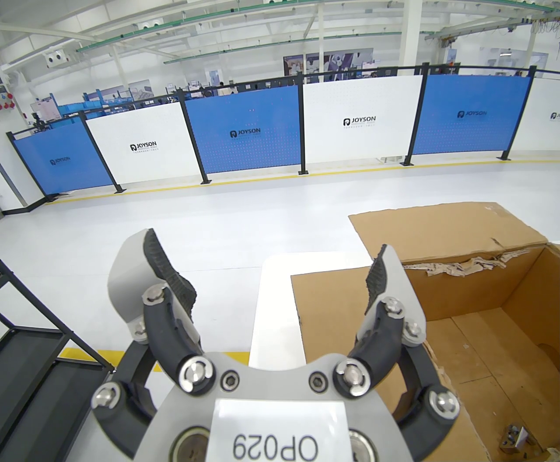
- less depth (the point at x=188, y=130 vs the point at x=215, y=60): point at x=188, y=130
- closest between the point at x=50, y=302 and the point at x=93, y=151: point at x=50, y=302
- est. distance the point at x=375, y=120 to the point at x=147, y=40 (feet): 30.0
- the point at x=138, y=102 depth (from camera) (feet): 8.5
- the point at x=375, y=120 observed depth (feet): 8.3
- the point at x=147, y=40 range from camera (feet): 22.7
